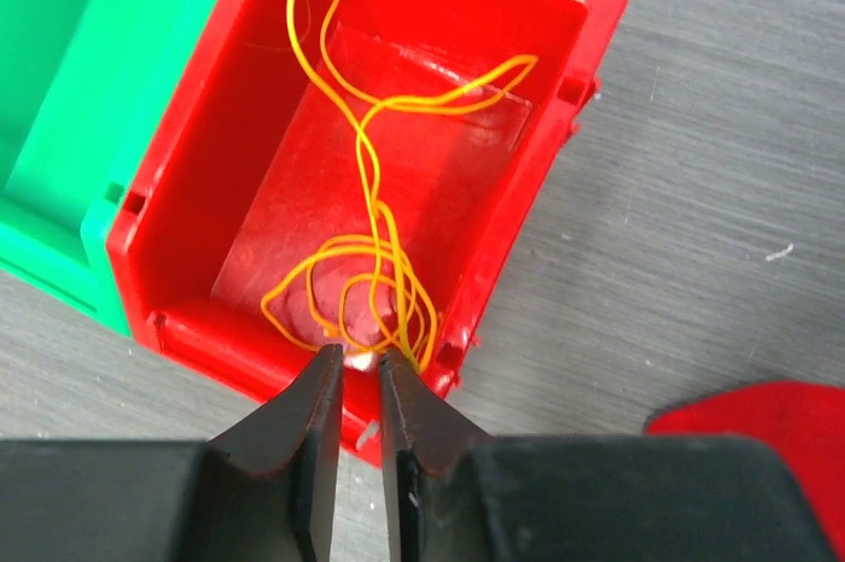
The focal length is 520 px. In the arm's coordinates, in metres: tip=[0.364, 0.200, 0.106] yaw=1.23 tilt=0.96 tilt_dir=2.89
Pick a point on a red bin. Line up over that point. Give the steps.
Red bin: at (188, 204)
Spot straight below the gripper: (383, 349)
Offset right in the image ~ -0.066 m
Offset up in the image ~ 0.053 m
Image right, in the arm's axes = (cos(yaw), sin(yaw)) = (cos(1.23), sin(1.23)) = (0.334, 0.942)
Image up, in the arm's axes = (-sin(yaw), cos(yaw)) = (-0.942, 0.334)
Move = offset right * image right + offset up * image up = -0.066 * (0.334, 0.942) + 0.053 * (-0.942, 0.334) = (-0.072, -0.044) m
Target = tip + move = (0.364, 0.200) + (-0.072, -0.044) = (0.292, 0.156) m
Length of the move = sqrt((-0.072)**2 + (-0.044)**2) = 0.084 m
Lined up already (within 0.02 m)? 0.084 >= 0.02, so no
